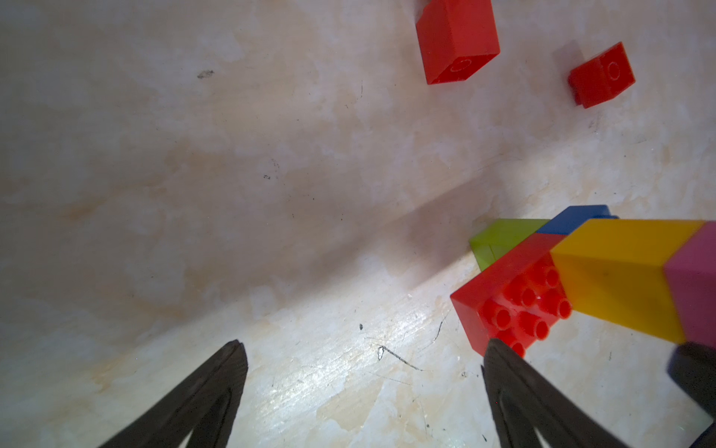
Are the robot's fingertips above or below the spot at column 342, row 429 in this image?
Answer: Above
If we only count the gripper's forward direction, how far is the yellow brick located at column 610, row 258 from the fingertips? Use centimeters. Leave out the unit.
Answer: 1.9
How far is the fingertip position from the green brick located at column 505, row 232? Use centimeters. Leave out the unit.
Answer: 12.4
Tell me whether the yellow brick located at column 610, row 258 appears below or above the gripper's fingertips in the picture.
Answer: Above
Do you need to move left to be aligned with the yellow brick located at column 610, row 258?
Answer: No
